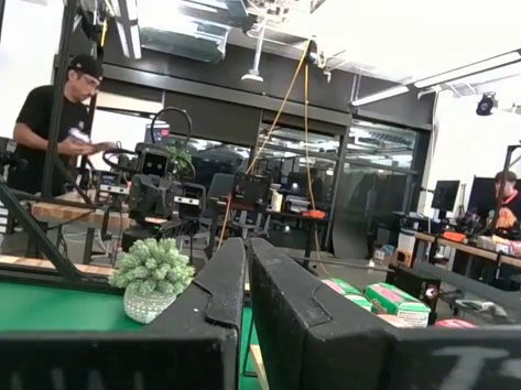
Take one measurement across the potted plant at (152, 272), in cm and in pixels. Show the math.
Real size ≈ 12.7 cm
Endpoints: (123, 302), (177, 249)
Apparent size = √((177 − 123)² + (302 − 249)²) = 76 px
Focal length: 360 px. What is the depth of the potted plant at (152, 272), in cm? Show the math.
Distance from the camera = focal length × real size ÷ apparent size = 360 × 12.7 ÷ 76 = 60.2 cm
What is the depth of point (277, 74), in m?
4.696
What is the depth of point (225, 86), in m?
4.599
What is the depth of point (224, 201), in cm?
431.5
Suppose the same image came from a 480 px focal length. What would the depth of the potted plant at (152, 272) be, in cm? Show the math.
Distance from the camera = focal length × real size ÷ apparent size = 480 × 12.7 ÷ 76 = 80.2 cm
